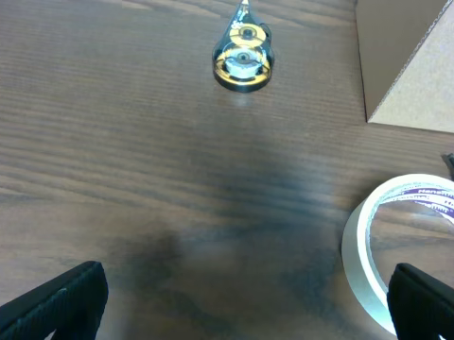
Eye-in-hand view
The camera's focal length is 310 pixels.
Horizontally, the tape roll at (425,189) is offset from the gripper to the right.
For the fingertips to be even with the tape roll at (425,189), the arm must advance 3.5 inches.
